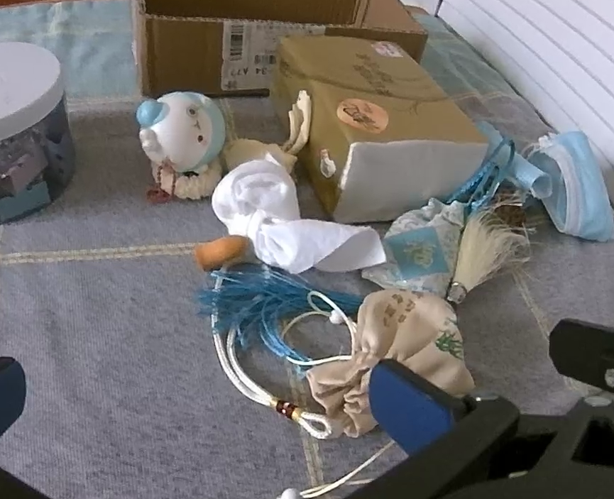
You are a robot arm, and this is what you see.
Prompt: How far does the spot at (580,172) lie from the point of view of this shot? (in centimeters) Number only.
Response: 34.2

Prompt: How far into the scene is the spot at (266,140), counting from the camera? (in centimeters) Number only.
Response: 35.6

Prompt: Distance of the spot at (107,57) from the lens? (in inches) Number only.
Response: 15.8

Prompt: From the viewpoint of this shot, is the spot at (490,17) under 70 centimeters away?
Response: Yep

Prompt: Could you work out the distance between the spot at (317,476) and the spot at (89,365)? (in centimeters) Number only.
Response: 11.2

